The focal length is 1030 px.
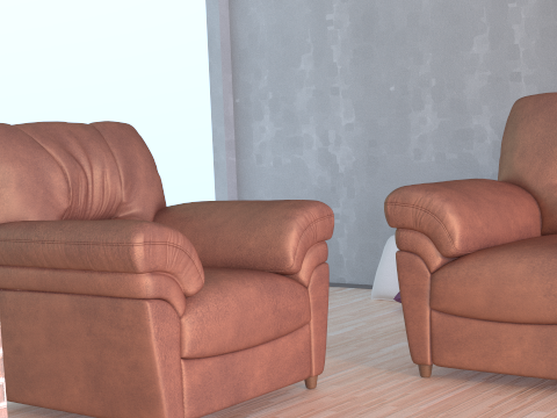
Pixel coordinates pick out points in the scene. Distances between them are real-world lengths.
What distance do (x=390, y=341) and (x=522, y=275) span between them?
104 centimetres

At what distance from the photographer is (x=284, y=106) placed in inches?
232

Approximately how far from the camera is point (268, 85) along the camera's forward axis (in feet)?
19.6

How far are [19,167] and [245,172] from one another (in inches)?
117

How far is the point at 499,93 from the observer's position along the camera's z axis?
16.8 ft

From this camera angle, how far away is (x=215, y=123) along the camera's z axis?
20.0 feet

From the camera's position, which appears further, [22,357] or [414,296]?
[414,296]

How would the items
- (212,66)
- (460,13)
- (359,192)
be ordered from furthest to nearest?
(212,66) → (359,192) → (460,13)

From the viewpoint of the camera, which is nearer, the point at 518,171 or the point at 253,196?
the point at 518,171

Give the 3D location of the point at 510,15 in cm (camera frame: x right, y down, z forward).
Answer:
(111, -92, 505)

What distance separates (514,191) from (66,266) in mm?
1791

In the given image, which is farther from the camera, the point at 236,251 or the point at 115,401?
the point at 236,251

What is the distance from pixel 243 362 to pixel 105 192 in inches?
32.6

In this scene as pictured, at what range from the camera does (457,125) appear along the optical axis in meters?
5.25

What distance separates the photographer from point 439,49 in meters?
5.29

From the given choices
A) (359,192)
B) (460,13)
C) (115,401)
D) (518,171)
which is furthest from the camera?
(359,192)

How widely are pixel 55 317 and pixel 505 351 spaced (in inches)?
55.7

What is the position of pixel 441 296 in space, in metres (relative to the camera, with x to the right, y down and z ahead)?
(0.54, 0.29, 3.38)

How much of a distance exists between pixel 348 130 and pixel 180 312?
9.81 feet

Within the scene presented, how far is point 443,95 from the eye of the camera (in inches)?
208

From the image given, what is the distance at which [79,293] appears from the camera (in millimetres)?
2861

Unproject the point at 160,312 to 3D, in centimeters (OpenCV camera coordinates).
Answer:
(-32, 28, 276)

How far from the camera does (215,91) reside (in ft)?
20.0
